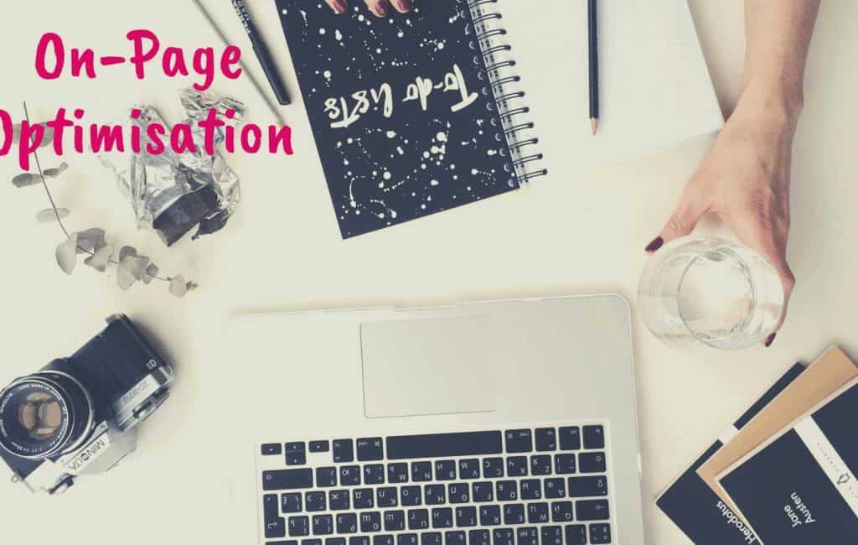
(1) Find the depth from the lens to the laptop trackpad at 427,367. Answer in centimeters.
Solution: 71.8 centimeters.
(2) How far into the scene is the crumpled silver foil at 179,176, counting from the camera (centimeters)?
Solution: 71.4 centimeters.
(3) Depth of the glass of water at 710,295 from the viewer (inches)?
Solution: 27.7 inches.
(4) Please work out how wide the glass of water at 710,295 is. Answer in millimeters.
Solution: 78 millimeters.
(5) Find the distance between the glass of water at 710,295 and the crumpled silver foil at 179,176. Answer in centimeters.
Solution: 40.5 centimeters.
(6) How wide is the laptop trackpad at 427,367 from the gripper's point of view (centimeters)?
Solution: 9.6 centimeters.
